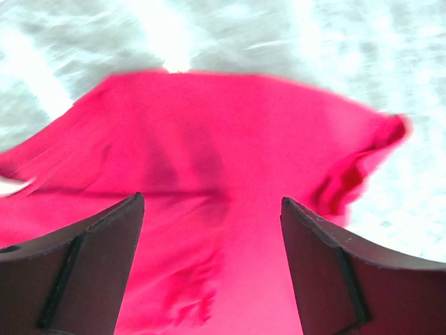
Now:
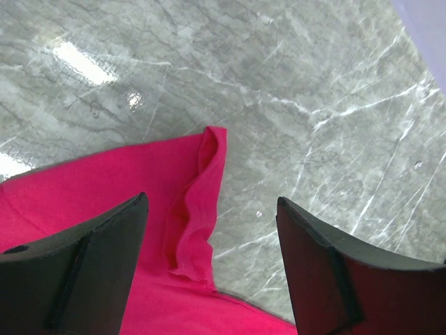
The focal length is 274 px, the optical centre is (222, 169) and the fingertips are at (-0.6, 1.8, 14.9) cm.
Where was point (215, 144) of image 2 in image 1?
[401, 132]
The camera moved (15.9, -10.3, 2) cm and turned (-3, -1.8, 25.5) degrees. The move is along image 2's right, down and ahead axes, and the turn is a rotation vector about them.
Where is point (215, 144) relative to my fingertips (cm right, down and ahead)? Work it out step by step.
In image 1: (401, 132)
Lens distortion: small
Without the rotation = (401, 132) rotated by (3, 1.8, -25.5) degrees = (378, 38)
Disparity in x = 378 - 215 = 163 px
Pixels from centre = 378 - 222 = 156 px
Depth = (focal length × move right - pixels from centre × move ahead) / disparity = (274 × 15.9 - 156 × 2) / 163 = (4356.6 - 312) / 163 = 4044.6 / 163 = 24.8 cm
Right of the camera = (x - centre x) × depth / focal length = (215 - 222) × 24.8 / 274 = -0.6 cm
Down from the camera = (y - centre y) × depth / focal length = (144 - 169) × 24.8 / 274 = -2.3 cm
From the fingertips = (right, down, depth) - fingertips = (-0.6, -2.3, 24.8) - (-0.6, 1.8, 14.9) = (0.0, -4.1, 9.9) cm
Between the fingers? no
